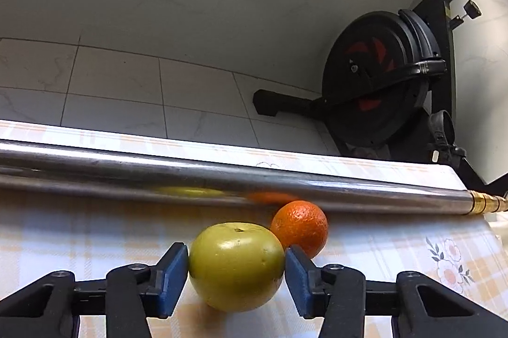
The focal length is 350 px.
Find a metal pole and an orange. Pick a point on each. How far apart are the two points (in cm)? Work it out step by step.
Metal pole: pixel (147, 175), depth ≈ 18.9 cm
Orange: pixel (300, 228), depth ≈ 19.2 cm
Difference in the image plane ≈ 9.0 cm
Depth difference = 19.2 - 18.9 = 0.3 cm
Total distance = √(difference in the image plane² + depth difference²) = √(9.0² + 0.3²) = 9.0 cm
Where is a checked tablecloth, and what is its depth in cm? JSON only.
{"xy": [7, 250], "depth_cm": 14.6}
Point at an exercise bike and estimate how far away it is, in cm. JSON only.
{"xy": [381, 77], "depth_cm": 96.1}
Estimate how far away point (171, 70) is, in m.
1.189
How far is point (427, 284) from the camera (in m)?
0.085
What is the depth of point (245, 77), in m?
1.345
